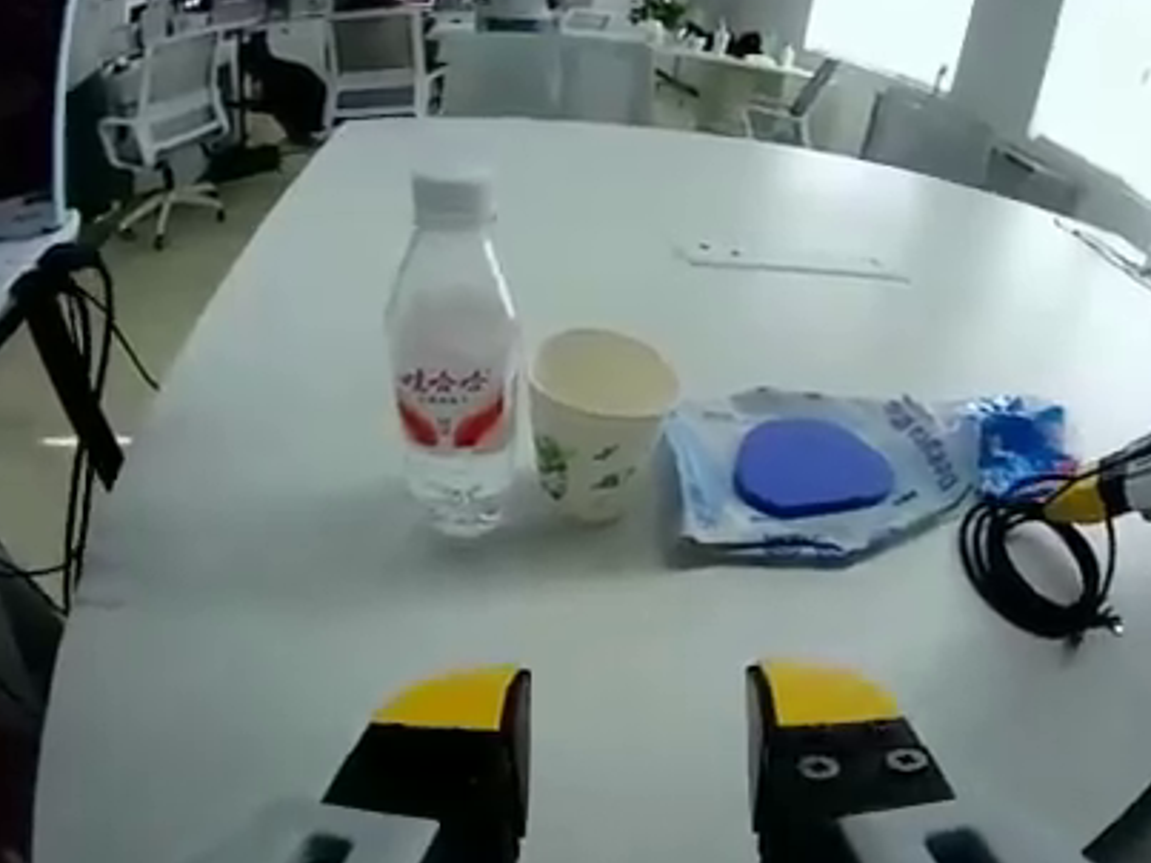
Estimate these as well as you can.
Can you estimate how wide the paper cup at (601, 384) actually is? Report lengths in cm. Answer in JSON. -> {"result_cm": 6.0}
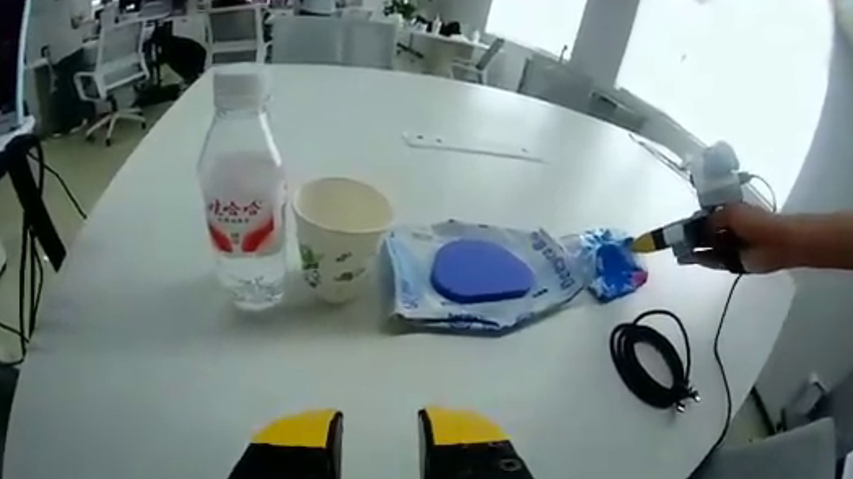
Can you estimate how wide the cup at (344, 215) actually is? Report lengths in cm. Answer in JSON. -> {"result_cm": 5.8}
